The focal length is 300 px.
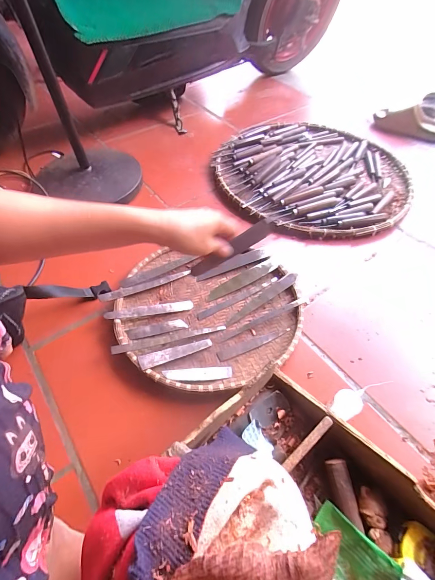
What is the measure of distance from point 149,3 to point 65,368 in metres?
0.880

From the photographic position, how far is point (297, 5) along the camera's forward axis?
978 millimetres

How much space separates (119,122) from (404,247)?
100.1cm

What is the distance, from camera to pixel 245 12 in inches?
35.10

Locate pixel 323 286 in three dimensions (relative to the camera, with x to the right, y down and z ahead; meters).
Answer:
(0.216, -0.006, 0.617)

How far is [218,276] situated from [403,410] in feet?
1.282

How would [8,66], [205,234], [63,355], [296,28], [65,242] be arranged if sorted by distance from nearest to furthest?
[65,242]
[205,234]
[63,355]
[8,66]
[296,28]

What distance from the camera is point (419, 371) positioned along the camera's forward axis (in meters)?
0.507

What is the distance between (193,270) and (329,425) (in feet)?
0.864

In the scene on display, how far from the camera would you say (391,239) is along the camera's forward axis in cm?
69.4

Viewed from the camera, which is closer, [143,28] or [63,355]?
[63,355]

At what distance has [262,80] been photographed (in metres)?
1.195

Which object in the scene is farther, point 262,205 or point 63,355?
point 262,205

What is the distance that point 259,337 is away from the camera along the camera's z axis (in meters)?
0.547

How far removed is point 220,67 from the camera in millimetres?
985

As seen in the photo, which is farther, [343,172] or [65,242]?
[343,172]

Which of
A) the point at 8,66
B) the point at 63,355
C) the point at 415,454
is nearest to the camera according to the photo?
the point at 415,454

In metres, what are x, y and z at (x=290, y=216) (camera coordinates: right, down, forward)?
(0.171, -0.173, 0.715)

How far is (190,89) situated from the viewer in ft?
3.745

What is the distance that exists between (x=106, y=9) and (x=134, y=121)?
32.6cm

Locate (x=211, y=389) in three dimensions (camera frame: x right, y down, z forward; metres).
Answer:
(-0.009, 0.152, 0.467)

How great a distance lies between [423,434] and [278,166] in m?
0.664

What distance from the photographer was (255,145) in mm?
873
